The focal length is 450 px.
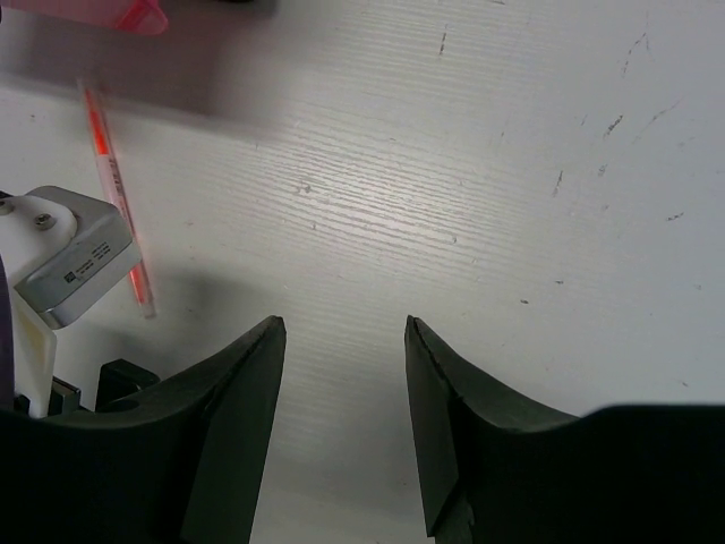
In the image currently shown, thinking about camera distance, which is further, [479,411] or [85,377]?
[85,377]

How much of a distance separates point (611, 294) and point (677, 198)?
6.3 cm

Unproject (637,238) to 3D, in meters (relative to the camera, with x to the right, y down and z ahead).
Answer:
(0.151, -0.022, 0.242)

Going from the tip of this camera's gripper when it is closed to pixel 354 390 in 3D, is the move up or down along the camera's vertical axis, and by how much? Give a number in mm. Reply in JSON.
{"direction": "down", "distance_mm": 48}

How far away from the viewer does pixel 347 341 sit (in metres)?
0.258

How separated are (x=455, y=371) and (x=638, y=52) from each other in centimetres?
24.6

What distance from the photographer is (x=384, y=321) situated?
0.256 m

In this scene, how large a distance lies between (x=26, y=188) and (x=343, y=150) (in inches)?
8.14

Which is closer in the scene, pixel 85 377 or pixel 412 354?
pixel 412 354

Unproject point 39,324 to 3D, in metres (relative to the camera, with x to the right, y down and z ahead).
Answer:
(-0.101, 0.014, 0.136)

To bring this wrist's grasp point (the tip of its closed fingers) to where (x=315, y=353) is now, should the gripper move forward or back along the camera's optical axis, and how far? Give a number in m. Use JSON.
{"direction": "forward", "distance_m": 0.111}

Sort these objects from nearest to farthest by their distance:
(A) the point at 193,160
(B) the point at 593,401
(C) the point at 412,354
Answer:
(C) the point at 412,354 < (B) the point at 593,401 < (A) the point at 193,160

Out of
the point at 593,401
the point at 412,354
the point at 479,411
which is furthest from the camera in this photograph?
the point at 593,401

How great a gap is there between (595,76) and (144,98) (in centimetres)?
26.9

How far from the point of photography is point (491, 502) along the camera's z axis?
0.200 feet

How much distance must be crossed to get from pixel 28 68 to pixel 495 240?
314mm

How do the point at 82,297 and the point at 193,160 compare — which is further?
the point at 193,160

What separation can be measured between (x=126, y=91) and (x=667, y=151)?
1.057 feet

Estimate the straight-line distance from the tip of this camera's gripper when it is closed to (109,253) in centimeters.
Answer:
8.4

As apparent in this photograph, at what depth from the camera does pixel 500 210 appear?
251 millimetres

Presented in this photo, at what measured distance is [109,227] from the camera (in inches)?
5.81

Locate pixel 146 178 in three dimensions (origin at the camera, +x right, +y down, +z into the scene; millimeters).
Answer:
(-134, -62, 273)

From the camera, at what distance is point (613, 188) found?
244 mm

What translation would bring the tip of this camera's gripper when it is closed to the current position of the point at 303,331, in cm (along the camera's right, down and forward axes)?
(-2.9, 1.4, 11.2)

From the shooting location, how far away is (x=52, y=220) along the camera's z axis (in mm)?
138

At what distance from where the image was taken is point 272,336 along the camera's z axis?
129 millimetres

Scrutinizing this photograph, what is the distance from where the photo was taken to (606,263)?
0.244 m
